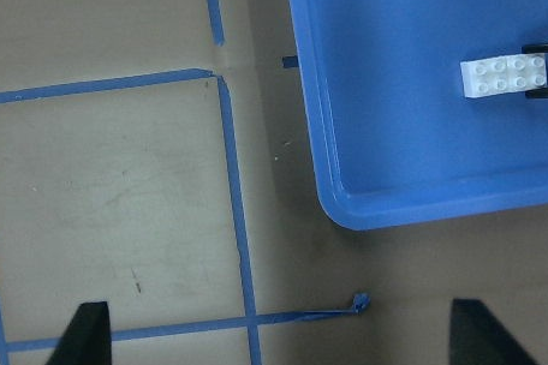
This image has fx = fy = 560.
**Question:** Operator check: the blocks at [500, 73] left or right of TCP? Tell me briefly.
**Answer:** Should be right.

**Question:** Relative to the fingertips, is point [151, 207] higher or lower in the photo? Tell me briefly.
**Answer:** Point [151, 207] is higher in the photo.

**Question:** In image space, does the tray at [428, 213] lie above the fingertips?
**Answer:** Yes.

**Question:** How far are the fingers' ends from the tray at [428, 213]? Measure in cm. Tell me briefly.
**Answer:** About 36.0 cm.

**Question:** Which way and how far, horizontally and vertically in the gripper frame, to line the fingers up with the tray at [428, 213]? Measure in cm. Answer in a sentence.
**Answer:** It's 15.2 cm right and 7.0 cm down in the gripper's frame.

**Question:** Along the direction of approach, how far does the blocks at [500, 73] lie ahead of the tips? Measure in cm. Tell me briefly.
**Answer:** Around 33.0 cm forward.

